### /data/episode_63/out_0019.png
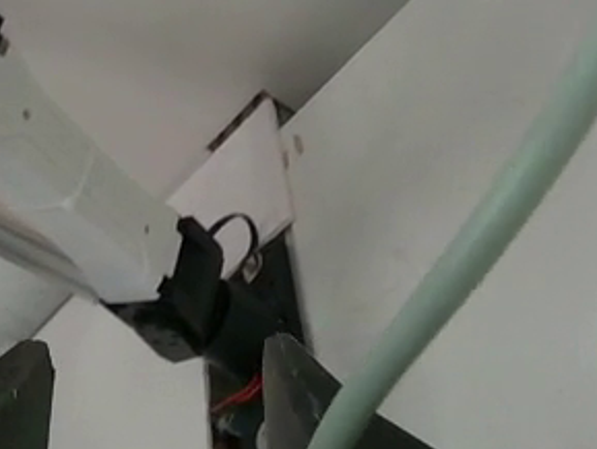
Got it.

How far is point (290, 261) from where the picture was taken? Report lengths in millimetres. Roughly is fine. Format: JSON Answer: {"result_mm": 684}
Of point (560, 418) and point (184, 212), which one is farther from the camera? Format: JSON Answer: {"result": "point (184, 212)"}
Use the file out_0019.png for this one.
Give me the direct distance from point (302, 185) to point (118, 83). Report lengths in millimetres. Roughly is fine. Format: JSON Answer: {"result_mm": 238}
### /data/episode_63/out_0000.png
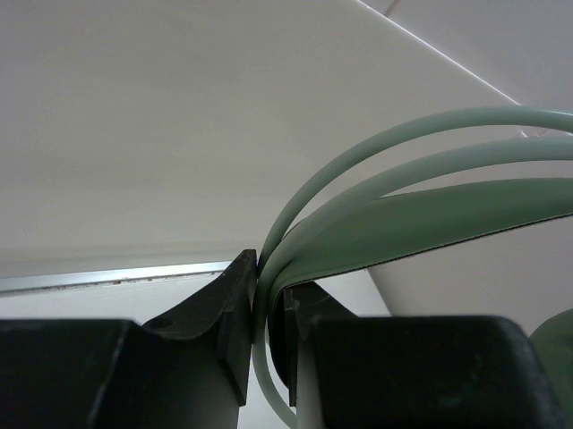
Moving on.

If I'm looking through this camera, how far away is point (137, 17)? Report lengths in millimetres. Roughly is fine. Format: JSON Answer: {"result_mm": 295}
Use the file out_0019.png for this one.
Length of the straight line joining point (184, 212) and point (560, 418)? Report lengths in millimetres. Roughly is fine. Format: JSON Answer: {"result_mm": 523}
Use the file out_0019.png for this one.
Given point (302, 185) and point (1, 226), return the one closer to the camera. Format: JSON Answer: {"result": "point (302, 185)"}
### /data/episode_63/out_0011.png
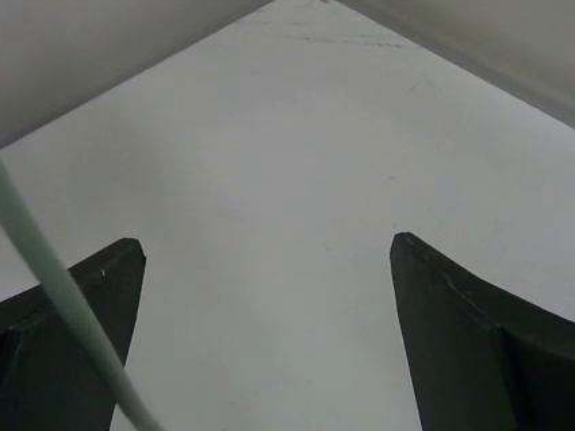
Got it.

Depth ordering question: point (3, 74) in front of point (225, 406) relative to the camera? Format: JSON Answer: {"result": false}
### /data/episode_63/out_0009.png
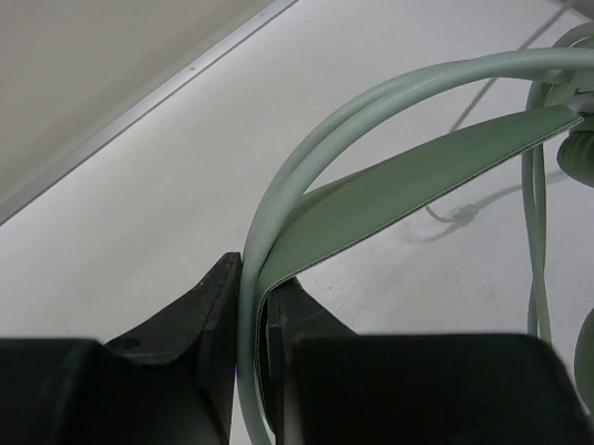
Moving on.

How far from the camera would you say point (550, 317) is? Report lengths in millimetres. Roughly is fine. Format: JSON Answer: {"result_mm": 443}
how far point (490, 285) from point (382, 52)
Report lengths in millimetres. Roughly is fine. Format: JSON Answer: {"result_mm": 318}
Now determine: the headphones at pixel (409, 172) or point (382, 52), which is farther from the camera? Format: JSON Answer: {"result": "point (382, 52)"}
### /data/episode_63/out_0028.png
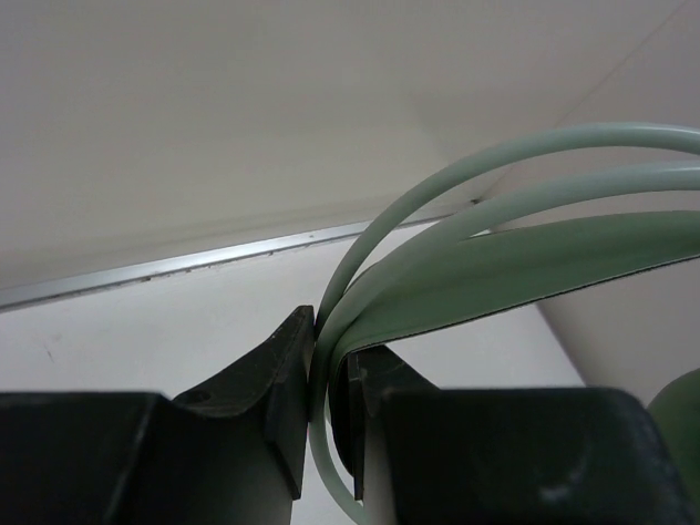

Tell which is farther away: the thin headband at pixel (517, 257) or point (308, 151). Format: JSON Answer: {"result": "point (308, 151)"}
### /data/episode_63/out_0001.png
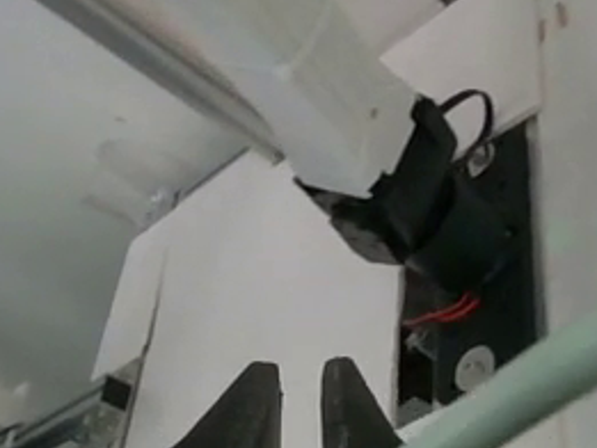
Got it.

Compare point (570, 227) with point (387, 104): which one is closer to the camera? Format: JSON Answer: {"result": "point (387, 104)"}
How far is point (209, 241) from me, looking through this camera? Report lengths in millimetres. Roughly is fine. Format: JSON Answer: {"result_mm": 960}
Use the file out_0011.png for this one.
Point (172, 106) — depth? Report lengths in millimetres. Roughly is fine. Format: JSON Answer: {"result_mm": 662}
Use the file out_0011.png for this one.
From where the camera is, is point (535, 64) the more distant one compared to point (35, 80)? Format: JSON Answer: {"result": false}
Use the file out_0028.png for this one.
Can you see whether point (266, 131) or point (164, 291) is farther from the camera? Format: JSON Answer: {"result": "point (164, 291)"}
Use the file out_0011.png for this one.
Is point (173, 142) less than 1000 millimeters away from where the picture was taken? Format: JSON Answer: {"result": true}
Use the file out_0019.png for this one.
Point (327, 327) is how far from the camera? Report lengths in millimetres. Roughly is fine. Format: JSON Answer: {"result_mm": 609}
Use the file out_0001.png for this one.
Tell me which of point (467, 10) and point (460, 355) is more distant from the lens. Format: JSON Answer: {"result": "point (467, 10)"}
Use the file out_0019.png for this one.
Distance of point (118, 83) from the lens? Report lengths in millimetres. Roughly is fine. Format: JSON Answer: {"result_mm": 827}
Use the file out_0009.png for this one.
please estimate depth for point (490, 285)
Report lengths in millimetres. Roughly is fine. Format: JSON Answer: {"result_mm": 457}
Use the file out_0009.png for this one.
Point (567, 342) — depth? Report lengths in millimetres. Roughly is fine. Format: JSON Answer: {"result_mm": 434}
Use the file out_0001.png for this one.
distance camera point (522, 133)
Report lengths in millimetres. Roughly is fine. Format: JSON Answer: {"result_mm": 620}
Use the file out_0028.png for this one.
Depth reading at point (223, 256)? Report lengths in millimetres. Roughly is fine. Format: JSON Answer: {"result_mm": 655}
